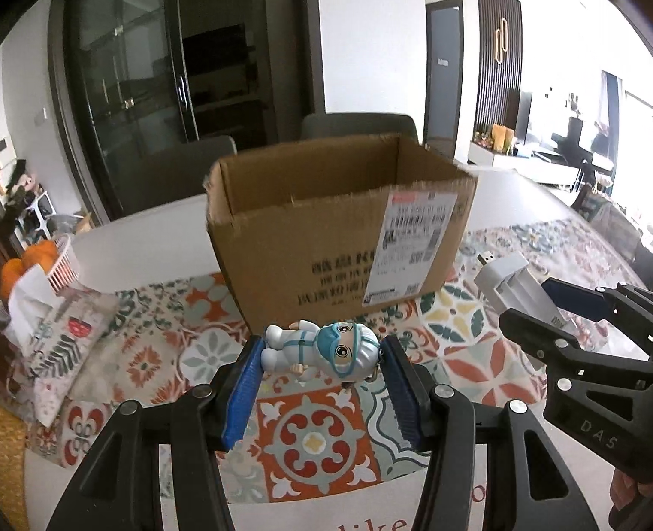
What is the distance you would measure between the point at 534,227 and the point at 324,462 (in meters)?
0.55

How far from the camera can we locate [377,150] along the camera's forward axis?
315 mm

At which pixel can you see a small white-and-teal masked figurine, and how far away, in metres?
[321, 352], 0.103 metres

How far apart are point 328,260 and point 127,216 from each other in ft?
2.03

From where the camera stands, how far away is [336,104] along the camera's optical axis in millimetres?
1207

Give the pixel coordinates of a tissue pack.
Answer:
[27,292]

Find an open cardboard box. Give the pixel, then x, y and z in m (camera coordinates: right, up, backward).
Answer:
[338,236], at (0.009, 0.022, -0.201)

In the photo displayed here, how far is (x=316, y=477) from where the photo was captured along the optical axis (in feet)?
0.53

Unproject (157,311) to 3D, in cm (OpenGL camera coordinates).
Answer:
(-22.9, -6.1, -30.1)

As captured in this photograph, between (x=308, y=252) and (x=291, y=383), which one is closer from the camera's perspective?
(x=308, y=252)

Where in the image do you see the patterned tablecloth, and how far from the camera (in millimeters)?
(317, 447), 184 millimeters

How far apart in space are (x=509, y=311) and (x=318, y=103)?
1.37 m

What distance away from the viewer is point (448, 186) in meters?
0.20

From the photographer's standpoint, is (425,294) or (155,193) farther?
(155,193)

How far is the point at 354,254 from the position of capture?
8.59 inches

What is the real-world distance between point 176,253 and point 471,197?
43.4 centimetres

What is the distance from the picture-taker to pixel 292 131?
57.42 inches

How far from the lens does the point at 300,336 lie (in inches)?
4.41

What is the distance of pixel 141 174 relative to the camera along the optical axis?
0.55m

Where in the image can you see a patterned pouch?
[68,331]

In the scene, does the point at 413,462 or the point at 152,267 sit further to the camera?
the point at 152,267

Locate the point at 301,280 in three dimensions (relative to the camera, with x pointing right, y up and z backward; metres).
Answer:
(-0.021, -0.013, -0.220)
